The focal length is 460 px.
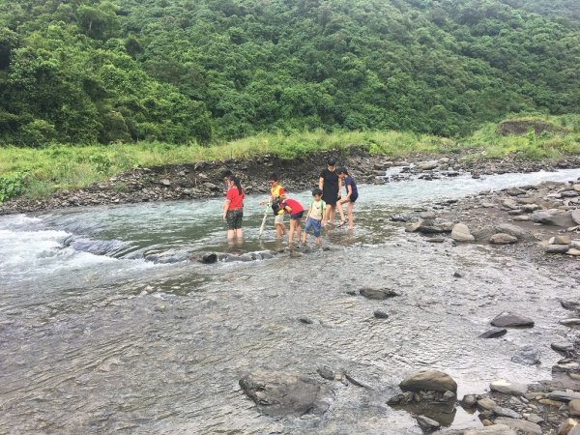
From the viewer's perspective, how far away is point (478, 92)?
67688 millimetres

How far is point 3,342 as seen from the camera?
6.48 m

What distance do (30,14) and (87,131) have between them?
30665 millimetres

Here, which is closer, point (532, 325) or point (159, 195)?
point (532, 325)

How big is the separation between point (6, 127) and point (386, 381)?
32699 mm

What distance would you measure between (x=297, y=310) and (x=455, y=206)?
1182 cm

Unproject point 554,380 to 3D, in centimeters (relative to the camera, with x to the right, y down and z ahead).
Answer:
(293, 180, 505)

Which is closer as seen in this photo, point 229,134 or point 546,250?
point 546,250

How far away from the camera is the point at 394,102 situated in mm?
62562

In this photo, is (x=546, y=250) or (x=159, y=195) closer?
(x=546, y=250)

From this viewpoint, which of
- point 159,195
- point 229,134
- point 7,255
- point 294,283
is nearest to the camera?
point 294,283

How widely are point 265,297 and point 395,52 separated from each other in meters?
71.8

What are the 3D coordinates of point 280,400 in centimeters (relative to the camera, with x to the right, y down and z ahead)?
(-10, 193, 480)

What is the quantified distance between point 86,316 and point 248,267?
12.3 feet

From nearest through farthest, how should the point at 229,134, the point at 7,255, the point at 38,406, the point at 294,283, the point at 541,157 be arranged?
the point at 38,406 → the point at 294,283 → the point at 7,255 → the point at 541,157 → the point at 229,134

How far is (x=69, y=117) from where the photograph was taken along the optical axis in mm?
31406

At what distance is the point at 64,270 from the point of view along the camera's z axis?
10.6 m

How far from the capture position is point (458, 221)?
46.4 feet

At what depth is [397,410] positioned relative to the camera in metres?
4.66

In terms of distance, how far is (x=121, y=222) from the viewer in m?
15.8

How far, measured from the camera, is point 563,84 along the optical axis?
2699 inches

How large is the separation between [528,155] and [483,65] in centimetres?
4582

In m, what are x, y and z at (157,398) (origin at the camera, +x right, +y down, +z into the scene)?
(-1.45, 1.98, 4.97)
